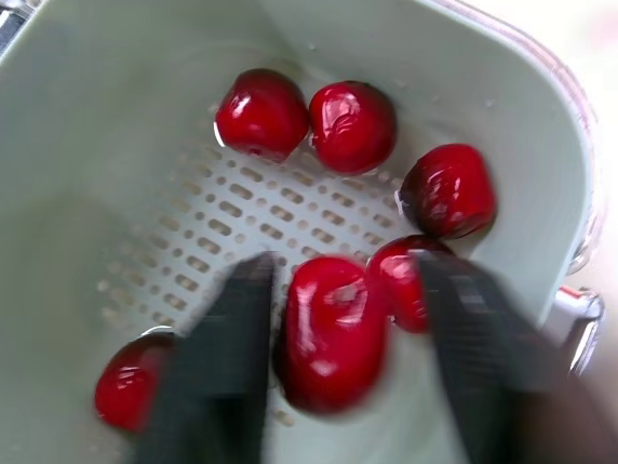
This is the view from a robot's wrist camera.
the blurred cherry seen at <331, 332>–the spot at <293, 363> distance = 0.010m.
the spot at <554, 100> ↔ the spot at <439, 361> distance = 0.071m.
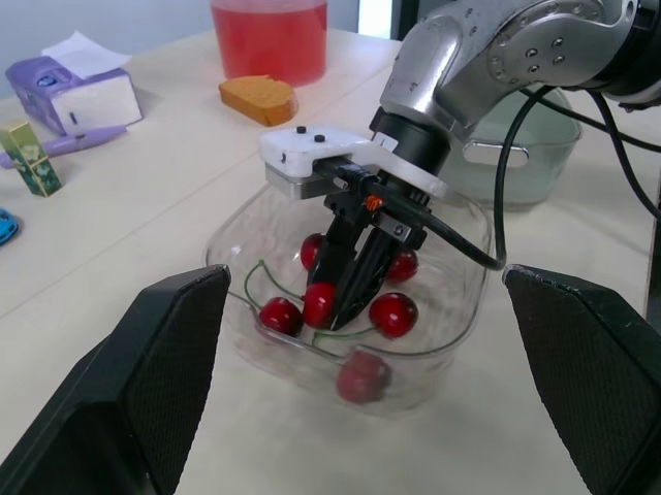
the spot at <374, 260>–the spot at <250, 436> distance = 0.124m.
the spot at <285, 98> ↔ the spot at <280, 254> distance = 0.267m.
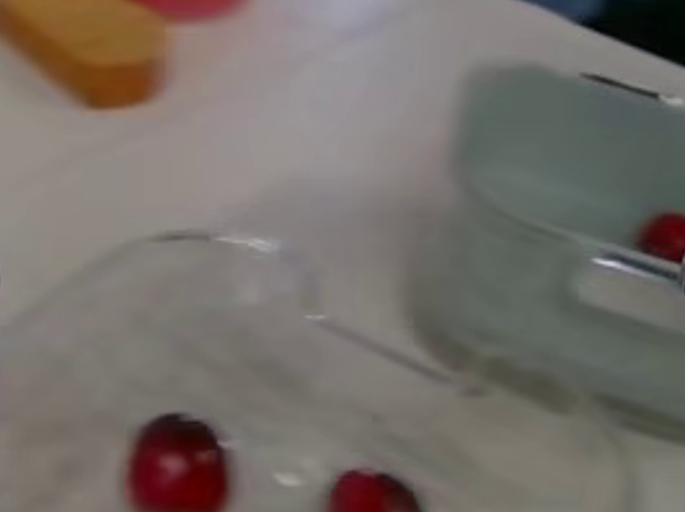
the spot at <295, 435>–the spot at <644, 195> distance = 0.227m.
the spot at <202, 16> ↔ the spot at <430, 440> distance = 0.351m.
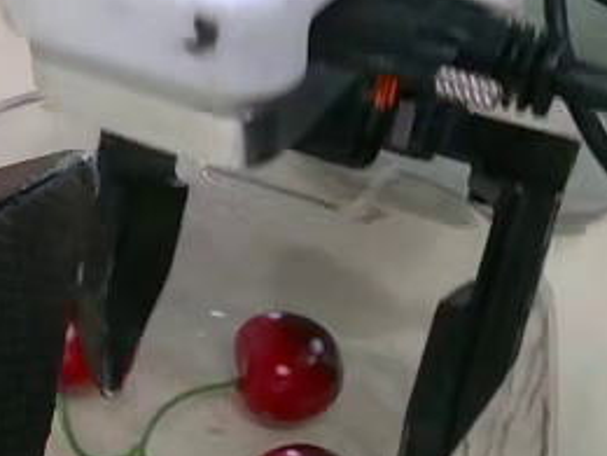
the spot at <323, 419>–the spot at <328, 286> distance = 0.057m.
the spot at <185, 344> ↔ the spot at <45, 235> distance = 0.205m.
